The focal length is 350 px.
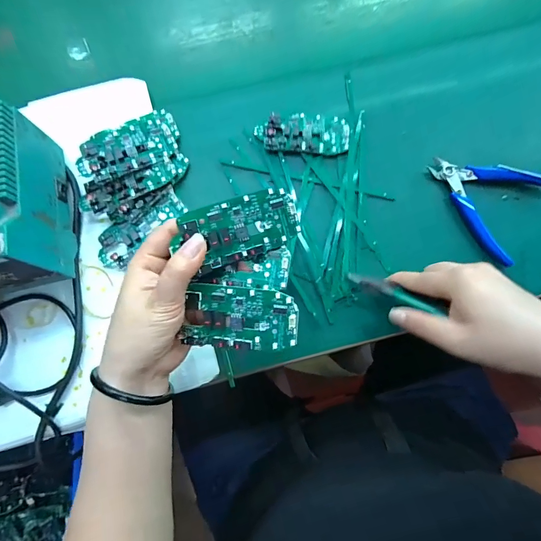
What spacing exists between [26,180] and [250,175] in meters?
0.201

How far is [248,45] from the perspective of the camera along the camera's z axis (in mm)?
420

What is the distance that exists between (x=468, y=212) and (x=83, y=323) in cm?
39.9

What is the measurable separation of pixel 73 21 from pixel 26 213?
64.0 centimetres

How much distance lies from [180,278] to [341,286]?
171mm

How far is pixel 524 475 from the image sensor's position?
23.41 inches

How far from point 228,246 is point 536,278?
0.353 m

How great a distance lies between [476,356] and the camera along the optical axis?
0.255 meters

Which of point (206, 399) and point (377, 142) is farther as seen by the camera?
point (206, 399)

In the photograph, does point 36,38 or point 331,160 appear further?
point 36,38

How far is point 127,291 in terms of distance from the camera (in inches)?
10.02

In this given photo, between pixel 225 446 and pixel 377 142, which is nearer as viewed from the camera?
pixel 377 142

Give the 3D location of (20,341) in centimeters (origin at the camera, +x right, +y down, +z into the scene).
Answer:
(-24.2, 6.9, 34.1)

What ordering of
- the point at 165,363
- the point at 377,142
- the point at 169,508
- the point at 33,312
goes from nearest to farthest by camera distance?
the point at 165,363 → the point at 169,508 → the point at 33,312 → the point at 377,142

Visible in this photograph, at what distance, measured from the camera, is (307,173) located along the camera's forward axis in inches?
14.59

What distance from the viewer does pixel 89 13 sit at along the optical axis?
0.710 meters

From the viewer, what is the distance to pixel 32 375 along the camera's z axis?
33.6 centimetres

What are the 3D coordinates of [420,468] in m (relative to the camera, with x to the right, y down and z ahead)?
(0.130, 0.172, 0.306)

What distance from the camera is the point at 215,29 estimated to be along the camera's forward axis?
1.362ft

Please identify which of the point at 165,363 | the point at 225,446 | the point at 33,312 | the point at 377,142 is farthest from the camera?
the point at 225,446

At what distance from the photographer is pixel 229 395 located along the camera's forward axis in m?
0.578

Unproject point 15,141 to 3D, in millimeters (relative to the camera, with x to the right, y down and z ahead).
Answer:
(-212, -107, 292)

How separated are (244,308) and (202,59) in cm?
33.0
